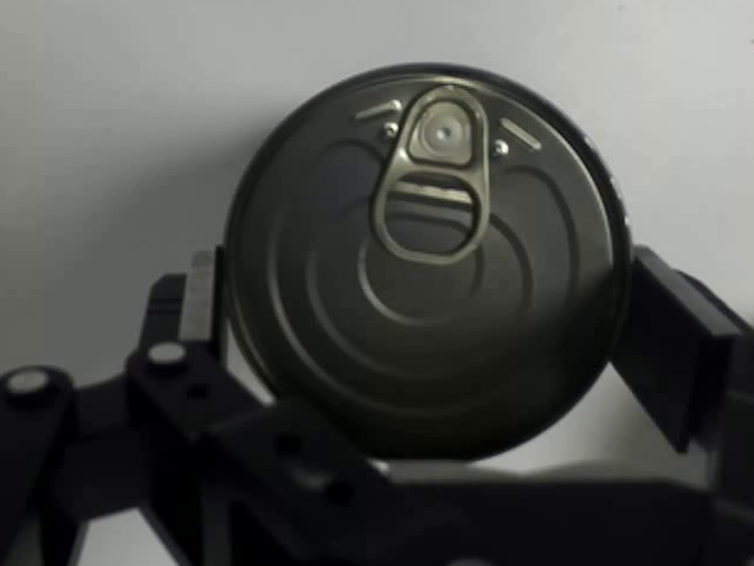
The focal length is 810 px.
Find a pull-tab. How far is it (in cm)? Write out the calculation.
Location: (438, 162)
Endpoints: (430, 91), (430, 264)
Span in pixels = 264 - 91 = 173 px
Real span: about 3.2 cm
Distance from the camera = focal length * real span / span in pixels = 810 * 3.2 / 173 = 15.0 cm
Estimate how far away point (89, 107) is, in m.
0.270
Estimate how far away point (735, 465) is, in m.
0.089
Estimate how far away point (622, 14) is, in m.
0.258
